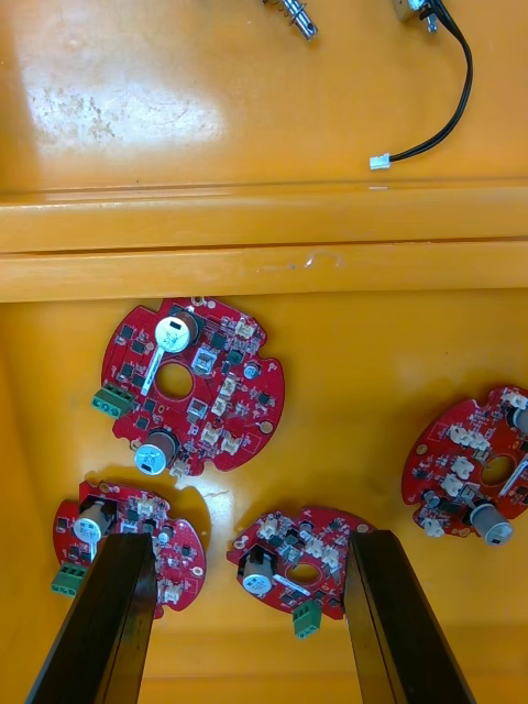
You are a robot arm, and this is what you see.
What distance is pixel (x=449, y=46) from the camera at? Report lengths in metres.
0.174
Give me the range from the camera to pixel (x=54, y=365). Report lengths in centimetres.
21.7
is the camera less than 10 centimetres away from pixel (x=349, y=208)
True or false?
False
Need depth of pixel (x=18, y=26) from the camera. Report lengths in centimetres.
17.3
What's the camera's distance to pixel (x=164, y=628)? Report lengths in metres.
0.273
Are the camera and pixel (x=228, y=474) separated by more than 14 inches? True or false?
False
